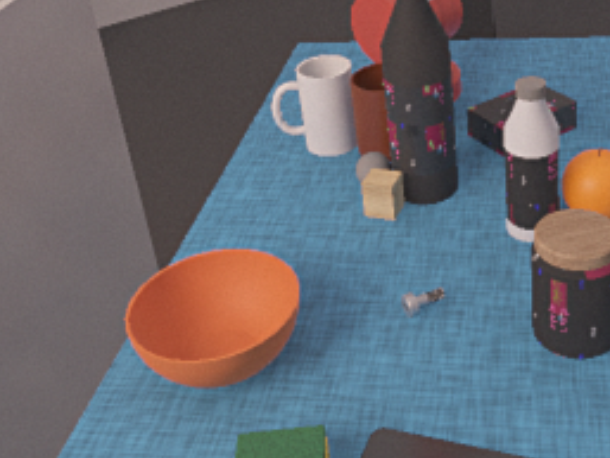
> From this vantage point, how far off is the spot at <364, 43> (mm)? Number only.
1202
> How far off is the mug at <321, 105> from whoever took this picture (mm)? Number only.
1111
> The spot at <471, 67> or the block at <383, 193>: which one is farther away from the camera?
spot at <471, 67>
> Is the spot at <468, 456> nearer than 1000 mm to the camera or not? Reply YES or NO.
YES
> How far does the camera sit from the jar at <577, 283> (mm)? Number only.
747
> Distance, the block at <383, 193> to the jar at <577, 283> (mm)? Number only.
301
